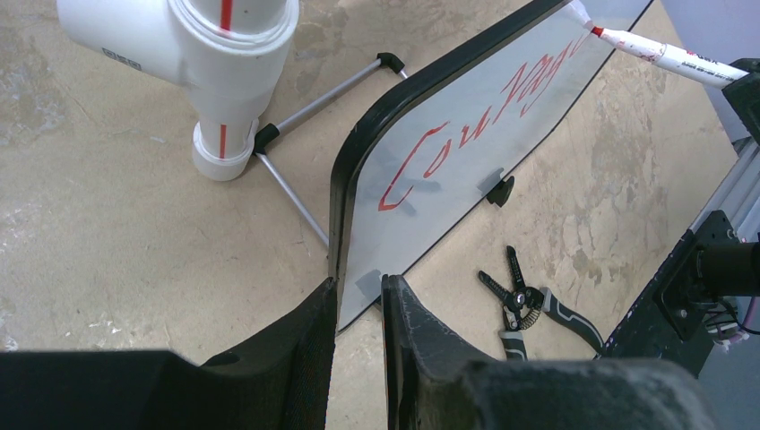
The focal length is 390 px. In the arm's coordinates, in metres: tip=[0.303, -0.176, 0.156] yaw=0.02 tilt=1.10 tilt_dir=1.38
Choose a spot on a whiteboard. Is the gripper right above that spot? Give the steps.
Whiteboard: pixel (454, 125)
Spot straight below the gripper: (295, 290)
Gap right in the image ≈ 0.017 m
Gap up in the image ≈ 0.051 m
Image right, in the arm's axes = (cos(yaw), sin(yaw)) = (cos(0.02), sin(0.02)) = (1.000, 0.020)
Image up, in the arm's axes = (-sin(yaw), cos(yaw)) = (-0.020, 1.000)
Move = gap right · image right + gap up · image up = 0.017 · (1.000, 0.020) + 0.051 · (-0.020, 1.000) = (0.016, 0.051) m
Goal = tip + move = (0.303, -0.176) + (0.016, 0.051) = (0.319, -0.125) m
Length of the move = √(0.016² + 0.051²) = 0.053 m
Lined up (within 0.02 m)? 0.053 ≥ 0.02, so no
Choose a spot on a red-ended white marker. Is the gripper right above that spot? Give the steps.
Red-ended white marker: pixel (713, 73)
Spot straight below the gripper: (295, 290)
Gap right in the image ≈ 0.149 m
Gap up in the image ≈ 0.095 m
Image right, in the arm's axes = (cos(yaw), sin(yaw)) = (cos(0.02), sin(0.02)) = (1.000, 0.020)
Image up, in the arm's axes = (-sin(yaw), cos(yaw)) = (-0.020, 1.000)
Move = gap right · image right + gap up · image up = 0.149 · (1.000, 0.020) + 0.095 · (-0.020, 1.000) = (0.147, 0.098) m
Goal = tip + move = (0.303, -0.176) + (0.147, 0.098) = (0.450, -0.078) m
Length of the move = √(0.147² + 0.098²) = 0.177 m
Lined up (within 0.02 m)? 0.177 ≥ 0.02, so no
